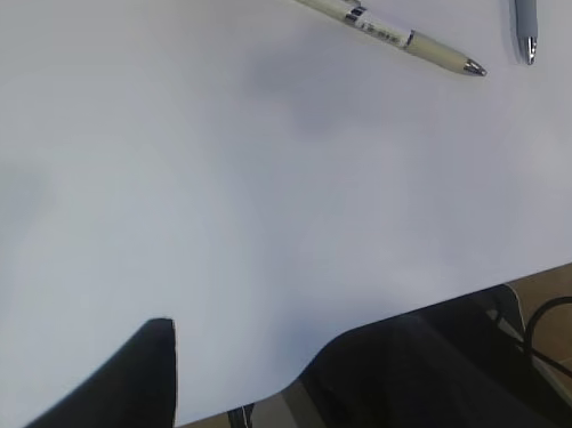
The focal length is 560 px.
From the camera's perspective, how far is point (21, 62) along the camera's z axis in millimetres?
317

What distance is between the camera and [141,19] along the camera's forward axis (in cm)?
32.7

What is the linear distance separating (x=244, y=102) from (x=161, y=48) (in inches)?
2.27

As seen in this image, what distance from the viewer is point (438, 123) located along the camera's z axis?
1.170 ft

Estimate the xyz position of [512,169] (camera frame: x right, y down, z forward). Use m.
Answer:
(0.145, -0.029, 0.365)

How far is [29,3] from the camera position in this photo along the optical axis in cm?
31.8

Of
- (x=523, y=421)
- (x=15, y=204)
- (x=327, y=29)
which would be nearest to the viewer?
(x=523, y=421)

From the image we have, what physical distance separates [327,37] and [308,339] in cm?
18.6

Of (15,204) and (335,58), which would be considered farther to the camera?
(335,58)

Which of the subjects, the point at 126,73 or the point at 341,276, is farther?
the point at 341,276

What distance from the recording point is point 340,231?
0.347 m

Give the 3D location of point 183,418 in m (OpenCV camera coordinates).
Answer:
(-0.061, 0.121, 0.334)

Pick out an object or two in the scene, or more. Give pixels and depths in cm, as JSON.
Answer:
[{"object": "cream pen", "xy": [373, 25], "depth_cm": 34.2}]

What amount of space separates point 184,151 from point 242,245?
0.218ft

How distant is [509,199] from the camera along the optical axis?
1.196ft

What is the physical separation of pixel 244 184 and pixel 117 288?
3.81 inches

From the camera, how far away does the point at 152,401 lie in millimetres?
99

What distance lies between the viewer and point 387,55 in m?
0.351
